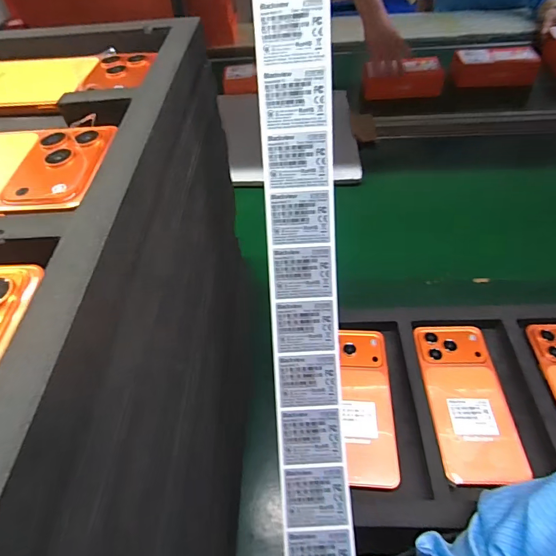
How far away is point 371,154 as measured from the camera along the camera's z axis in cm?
126.4

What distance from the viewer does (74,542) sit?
132mm

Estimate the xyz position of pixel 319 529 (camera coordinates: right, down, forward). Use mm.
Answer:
(27, 162, 258)

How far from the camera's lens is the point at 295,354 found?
27.3 centimetres

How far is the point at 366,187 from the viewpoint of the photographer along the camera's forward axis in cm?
130.3

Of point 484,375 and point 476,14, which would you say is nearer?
point 484,375

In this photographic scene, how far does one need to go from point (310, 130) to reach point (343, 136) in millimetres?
661

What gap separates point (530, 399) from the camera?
15.82 inches

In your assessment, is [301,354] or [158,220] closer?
[158,220]

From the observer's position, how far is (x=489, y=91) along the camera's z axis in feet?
3.316

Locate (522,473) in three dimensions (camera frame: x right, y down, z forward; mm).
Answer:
(223, 179, 367)

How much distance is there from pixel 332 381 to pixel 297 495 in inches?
3.01

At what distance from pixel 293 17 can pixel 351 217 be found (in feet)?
3.743

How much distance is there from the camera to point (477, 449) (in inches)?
14.93

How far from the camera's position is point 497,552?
0.857ft

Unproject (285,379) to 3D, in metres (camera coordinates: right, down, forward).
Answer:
(0.005, 0.070, 0.273)

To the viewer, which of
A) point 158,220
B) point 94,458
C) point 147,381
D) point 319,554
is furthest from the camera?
point 319,554

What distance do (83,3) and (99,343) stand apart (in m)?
1.511

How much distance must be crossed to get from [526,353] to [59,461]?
0.462 metres

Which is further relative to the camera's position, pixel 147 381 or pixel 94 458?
pixel 147 381

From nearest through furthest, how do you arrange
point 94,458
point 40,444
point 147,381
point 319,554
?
point 40,444
point 94,458
point 147,381
point 319,554

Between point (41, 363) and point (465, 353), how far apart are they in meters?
0.427

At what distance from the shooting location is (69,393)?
13.0 cm
